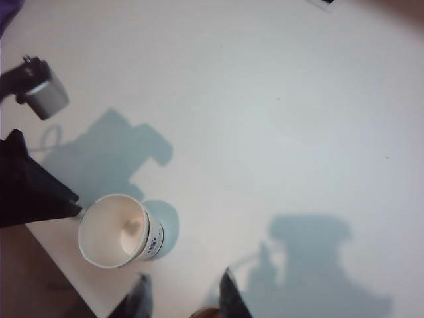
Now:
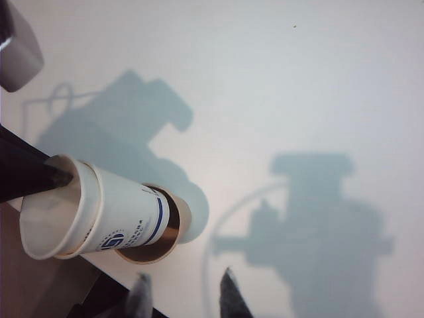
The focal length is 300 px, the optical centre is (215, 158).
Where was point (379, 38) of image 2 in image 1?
out of view
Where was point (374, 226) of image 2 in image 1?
out of view
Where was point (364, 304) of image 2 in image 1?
out of view
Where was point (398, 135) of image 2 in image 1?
out of view
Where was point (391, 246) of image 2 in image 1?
out of view
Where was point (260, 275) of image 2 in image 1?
out of view
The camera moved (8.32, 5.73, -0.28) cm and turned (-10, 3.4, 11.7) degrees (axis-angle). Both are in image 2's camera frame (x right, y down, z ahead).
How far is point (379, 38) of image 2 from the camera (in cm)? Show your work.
Match in image 1: out of view, so can't triangulate
Depth ~ 37.8 cm
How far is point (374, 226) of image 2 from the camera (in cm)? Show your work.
Match in image 1: out of view, so can't triangulate
Depth ~ 35.1 cm
